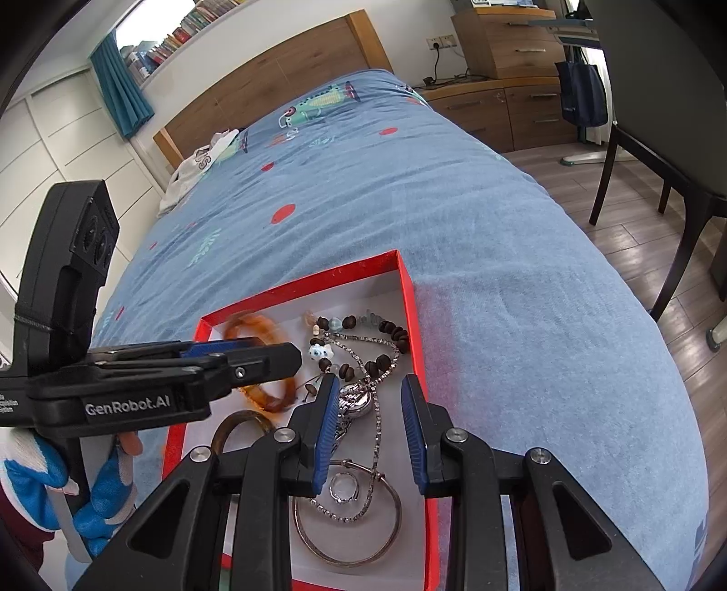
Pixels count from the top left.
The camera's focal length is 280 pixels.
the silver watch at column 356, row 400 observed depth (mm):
166
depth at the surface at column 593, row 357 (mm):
127
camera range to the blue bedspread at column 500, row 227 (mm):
220
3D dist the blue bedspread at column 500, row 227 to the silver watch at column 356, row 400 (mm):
185
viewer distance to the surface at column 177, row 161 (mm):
1410
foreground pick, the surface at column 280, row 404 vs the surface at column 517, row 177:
surface at column 280, row 404
